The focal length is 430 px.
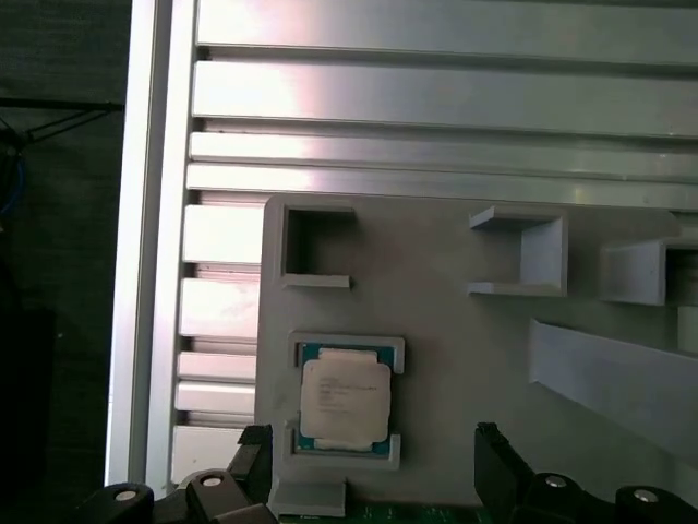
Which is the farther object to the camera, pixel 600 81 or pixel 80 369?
pixel 80 369

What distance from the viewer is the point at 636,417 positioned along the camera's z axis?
0.14 metres

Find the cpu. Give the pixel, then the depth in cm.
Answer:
[344, 400], 20.9 cm

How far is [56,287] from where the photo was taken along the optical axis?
3.590 feet

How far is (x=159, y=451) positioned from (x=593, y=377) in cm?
21.6

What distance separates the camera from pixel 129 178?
0.775 ft

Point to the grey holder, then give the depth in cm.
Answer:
(458, 360), 22.3 cm

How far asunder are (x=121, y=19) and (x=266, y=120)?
1.20 meters

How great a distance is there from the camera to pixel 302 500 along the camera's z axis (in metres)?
0.21

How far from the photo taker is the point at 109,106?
39.39 inches

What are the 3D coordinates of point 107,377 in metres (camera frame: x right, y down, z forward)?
(-0.601, 0.278, 1.078)

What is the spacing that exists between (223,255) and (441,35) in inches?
6.66

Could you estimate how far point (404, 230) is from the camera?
22.6 cm

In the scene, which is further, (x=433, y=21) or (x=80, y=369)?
(x=80, y=369)

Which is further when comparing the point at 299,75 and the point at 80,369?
the point at 80,369

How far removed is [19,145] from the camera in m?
0.99

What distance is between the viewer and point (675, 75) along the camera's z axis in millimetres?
236

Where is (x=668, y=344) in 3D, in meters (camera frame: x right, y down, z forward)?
(0.168, 0.041, 0.224)

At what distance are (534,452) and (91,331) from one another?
114.0 cm
